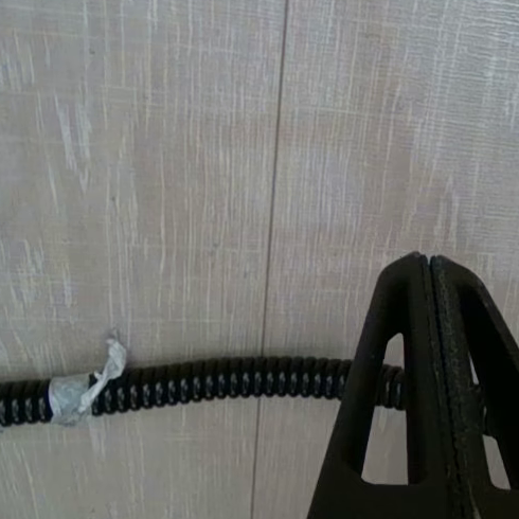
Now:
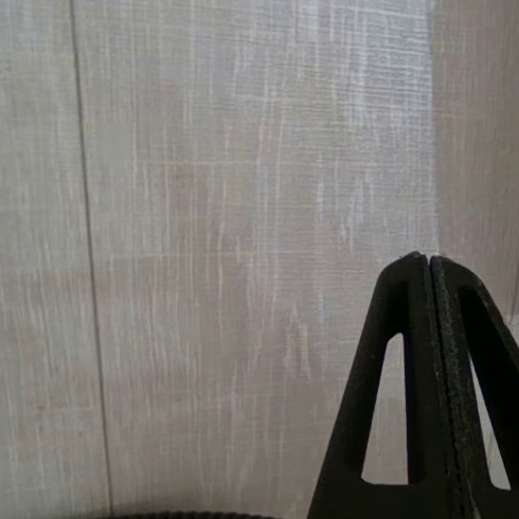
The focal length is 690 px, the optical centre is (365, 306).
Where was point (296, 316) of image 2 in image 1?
[451, 186]
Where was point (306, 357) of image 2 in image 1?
[455, 227]
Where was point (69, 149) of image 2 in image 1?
out of view
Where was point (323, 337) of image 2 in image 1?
[473, 210]
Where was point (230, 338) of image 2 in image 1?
[389, 200]
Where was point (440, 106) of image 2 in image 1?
out of view
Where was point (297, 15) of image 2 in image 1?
out of view
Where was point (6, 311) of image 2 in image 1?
[200, 150]
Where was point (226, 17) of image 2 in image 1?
out of view
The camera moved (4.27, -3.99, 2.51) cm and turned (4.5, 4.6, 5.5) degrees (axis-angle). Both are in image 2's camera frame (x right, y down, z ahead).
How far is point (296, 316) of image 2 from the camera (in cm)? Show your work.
Match in image 1: (451, 186)
Lens distortion: small
Corrected for the turn = (451, 186) rotated by (-4.5, -4.6, -5.5) degrees = (386, 237)
Parallax in x = 386 - 296 = 90 px
Pixels from centre = 386 - 365 = 21 px
Depth = (focal length * move right - pixels from centre * move ahead) / parallax = (690 * 4.27 - 21 * 2.51) / 90 = (2946.3 - 52.71) / 90 = 2893.59 / 90 = 32.2 cm
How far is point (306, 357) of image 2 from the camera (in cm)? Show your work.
Match in image 1: (455, 227)
Lens distortion: small
Corrected for the turn = (455, 227) rotated by (-4.5, -4.6, -5.5) degrees = (394, 276)
Parallax in x = 394 - 306 = 88 px
Pixels from centre = 394 - 365 = 29 px
Depth = (focal length * move right - pixels from centre * move ahead) / parallax = (690 * 4.27 - 29 * 2.51) / 88 = (2946.3 - 72.79) / 88 = 2873.51 / 88 = 32.7 cm
